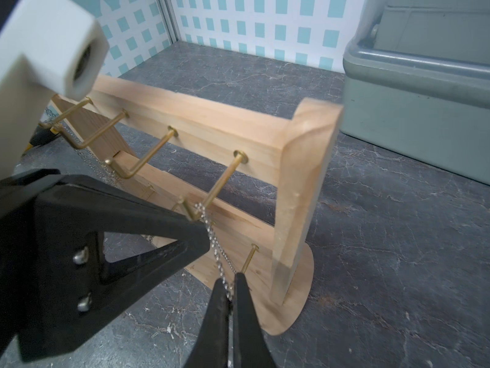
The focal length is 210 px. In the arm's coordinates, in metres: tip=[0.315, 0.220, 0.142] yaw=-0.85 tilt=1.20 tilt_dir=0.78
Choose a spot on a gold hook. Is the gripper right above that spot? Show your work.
Gold hook: pixel (221, 182)
Where the gripper would land: (251, 337)
Offset right in the picture: about 0.005 m (measured in the arm's xy plane; from this camera angle, the point appears left of the landing spot)
Offset up in the picture: about 0.025 m
Picture right, in the arm's axes = (cos(yaw), sin(yaw)) = (cos(-0.85), sin(-0.85)) = (0.660, -0.751)
Picture up, in the arm's axes = (-sin(yaw), cos(yaw)) = (0.751, 0.660)
Move = offset right * picture right + offset up * picture up = 0.005 * (0.660, -0.751) + 0.025 * (0.751, 0.660) = (0.022, 0.013) m
Goal = tip + move = (0.315, 0.220) + (0.022, 0.013) = (0.337, 0.233) m
Length of the move = sqrt(0.022^2 + 0.013^2) = 0.026 m
Lined up (within 0.02 m)? 0.026 >= 0.02, so no
